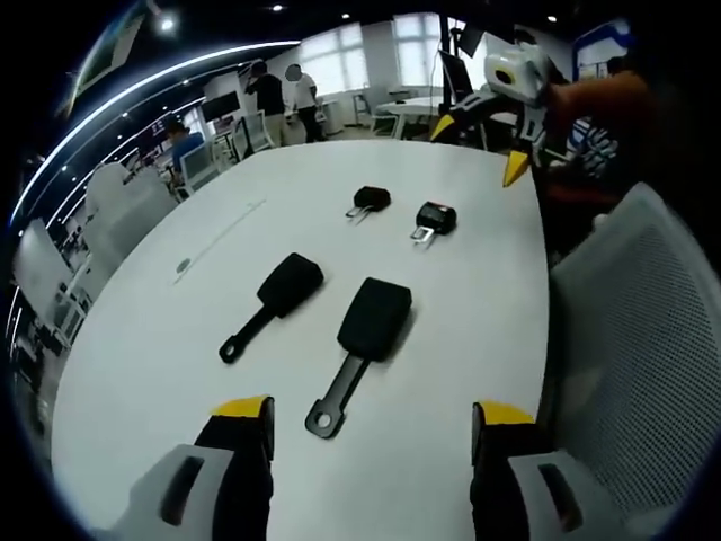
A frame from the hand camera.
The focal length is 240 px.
How far back from the lens is point column 188, row 397? Roughly is fine. Answer in a sentence. In this image, the depth of point column 188, row 397 is roughly 7 inches.
How far back from the lens is point column 426, row 325? Roughly is fine. Answer in a sentence. In this image, the depth of point column 426, row 325 is roughly 9 inches.
How far back from the lens is point column 474, row 111? Roughly is fine. Answer in a sentence. In this image, the depth of point column 474, row 111 is roughly 9 inches.
How far back from the lens is point column 543, row 284? Roughly is fine. Answer in a sentence. In this image, the depth of point column 543, row 284 is roughly 9 inches.
